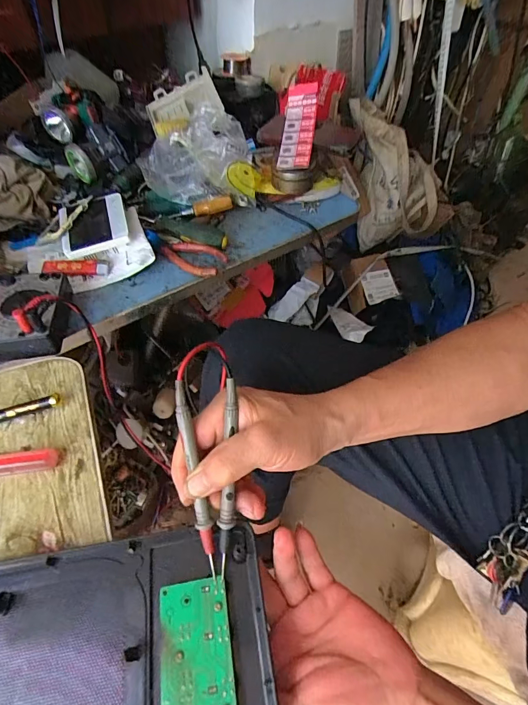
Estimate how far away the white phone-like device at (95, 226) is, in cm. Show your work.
Edges: (61, 237), (126, 218)
Real size ≈ 9.0 cm
Size in the image = √((126 − 61)² + (237 − 218)²) = 68 px
Focal length ≈ 380 px
Depth = focal length × real size ÷ size in the image = 380 × 9.0 ÷ 68 = 50.3 cm
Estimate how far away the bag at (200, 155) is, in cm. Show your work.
Edges: (150, 189), (240, 123)
Real size ≈ 17.7 cm
Size in the image = √((240 − 150)² + (189 − 123)²) = 112 px
Depth = focal length × real size ÷ size in the image = 380 × 17.7 ÷ 112 = 60.1 cm
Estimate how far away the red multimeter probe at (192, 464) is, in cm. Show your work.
Edges: (177, 379), (214, 578)
Real size ≈ 14.8 cm
Size in the image = √((214 − 177)² + (578 − 379)²) = 202 px
Depth = focal length × real size ÷ size in the image = 380 × 14.8 ÷ 202 = 27.8 cm
